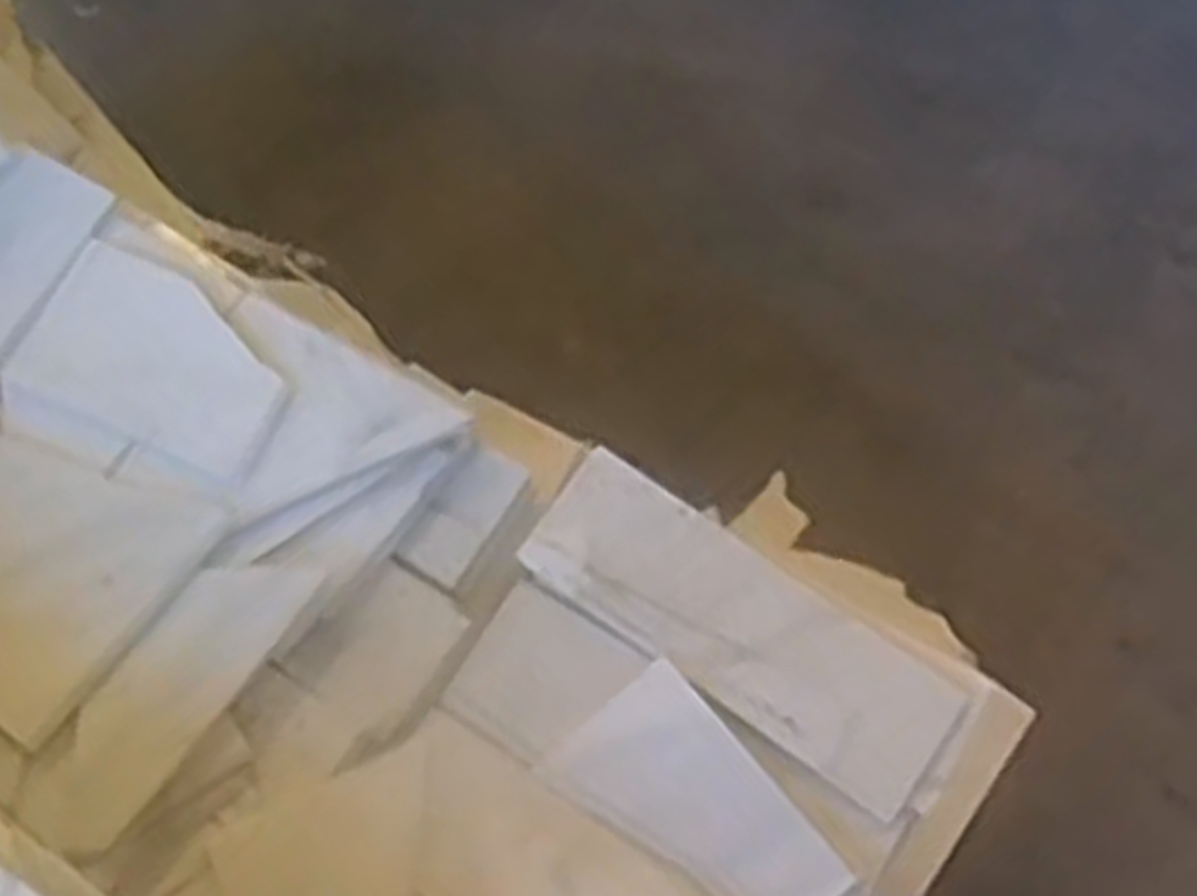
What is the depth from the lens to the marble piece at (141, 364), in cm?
78.0
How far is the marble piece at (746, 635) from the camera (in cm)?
76.0
